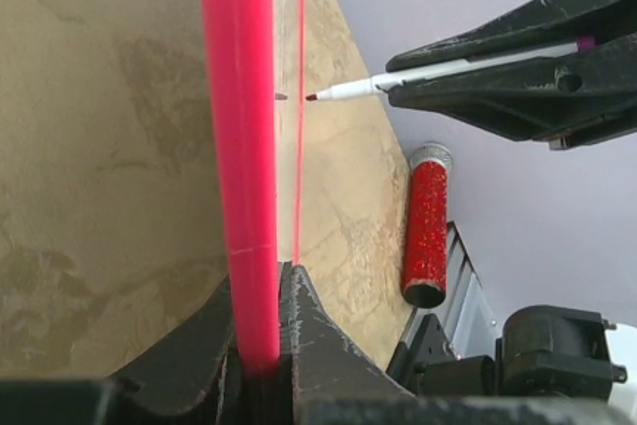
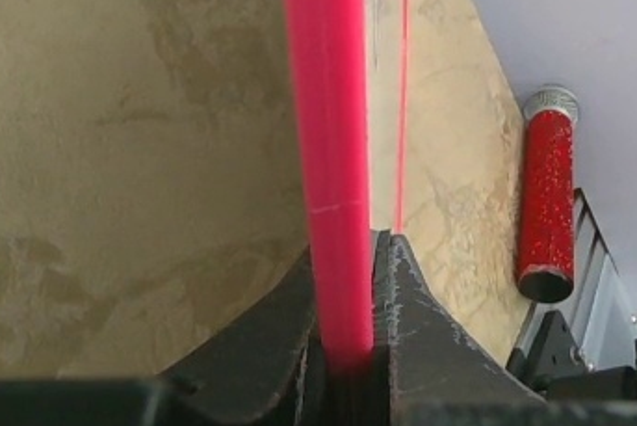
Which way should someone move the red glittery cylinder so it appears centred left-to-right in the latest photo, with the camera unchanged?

left

